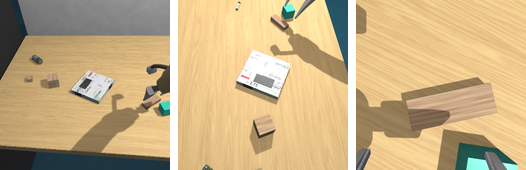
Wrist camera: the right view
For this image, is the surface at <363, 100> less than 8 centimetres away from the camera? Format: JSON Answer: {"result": false}
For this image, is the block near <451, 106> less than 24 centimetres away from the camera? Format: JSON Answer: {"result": true}
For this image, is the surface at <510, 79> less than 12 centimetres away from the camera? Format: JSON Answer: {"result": false}
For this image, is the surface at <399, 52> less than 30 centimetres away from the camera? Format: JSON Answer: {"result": true}
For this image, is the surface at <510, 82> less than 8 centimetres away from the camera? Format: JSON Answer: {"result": false}
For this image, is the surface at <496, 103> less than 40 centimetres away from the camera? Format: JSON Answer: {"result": true}
